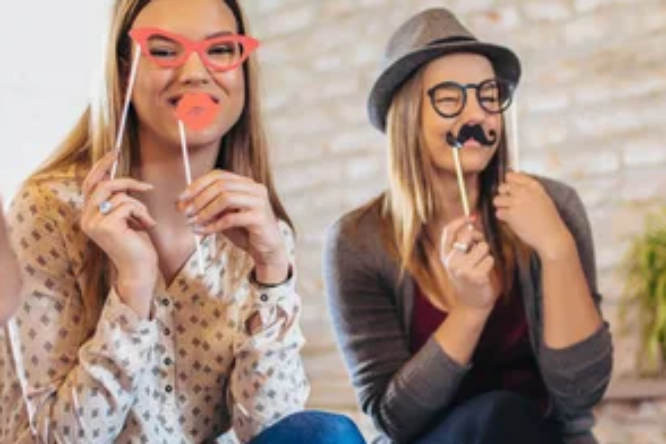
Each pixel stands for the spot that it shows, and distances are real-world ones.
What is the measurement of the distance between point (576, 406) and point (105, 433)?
0.88 metres

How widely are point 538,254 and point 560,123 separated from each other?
6.97 feet

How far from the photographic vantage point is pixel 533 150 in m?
4.39

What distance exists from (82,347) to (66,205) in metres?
0.22

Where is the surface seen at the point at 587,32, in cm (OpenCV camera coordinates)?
(80, -59, 426)

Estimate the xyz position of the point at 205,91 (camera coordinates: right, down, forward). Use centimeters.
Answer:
(-17, -17, 178)

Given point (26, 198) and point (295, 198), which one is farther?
point (295, 198)

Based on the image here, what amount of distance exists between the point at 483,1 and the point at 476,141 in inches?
90.5

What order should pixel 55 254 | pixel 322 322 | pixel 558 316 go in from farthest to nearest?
pixel 322 322 → pixel 558 316 → pixel 55 254

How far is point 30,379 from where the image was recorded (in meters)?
1.61

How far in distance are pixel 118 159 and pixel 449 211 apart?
0.78m

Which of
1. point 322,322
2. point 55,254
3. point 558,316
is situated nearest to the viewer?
point 55,254

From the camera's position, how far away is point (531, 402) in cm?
214

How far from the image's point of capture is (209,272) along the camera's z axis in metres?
1.80

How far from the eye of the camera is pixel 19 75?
3854mm

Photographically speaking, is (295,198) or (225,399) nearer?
(225,399)

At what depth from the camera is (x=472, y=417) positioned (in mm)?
1950

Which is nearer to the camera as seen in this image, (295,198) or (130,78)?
(130,78)

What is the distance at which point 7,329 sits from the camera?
1616 millimetres

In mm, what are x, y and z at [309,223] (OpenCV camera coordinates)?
(-86, 5, 4958)

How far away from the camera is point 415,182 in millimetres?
2353

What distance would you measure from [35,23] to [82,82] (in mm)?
222

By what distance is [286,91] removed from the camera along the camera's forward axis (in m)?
5.03
